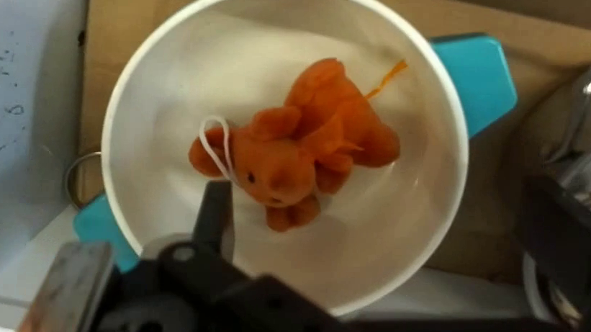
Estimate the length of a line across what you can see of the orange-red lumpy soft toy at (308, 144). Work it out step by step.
Real span ≈ 5.8 cm
Endpoints: (246, 191), (368, 101)
Span in pixels = √((368 - 246)² + (191 - 101)²) = 152 px
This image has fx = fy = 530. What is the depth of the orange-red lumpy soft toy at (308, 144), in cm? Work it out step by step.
Distance = focal length · real span / span in pixels = 530 · 5.8 / 152 = 20.2 cm
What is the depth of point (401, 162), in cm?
21.8
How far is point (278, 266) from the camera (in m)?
0.208
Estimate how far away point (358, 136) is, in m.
0.201
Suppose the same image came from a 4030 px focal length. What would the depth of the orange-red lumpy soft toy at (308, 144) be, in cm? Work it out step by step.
Distance = focal length · real span / span in pixels = 4030 · 5.8 / 152 = 153.8 cm
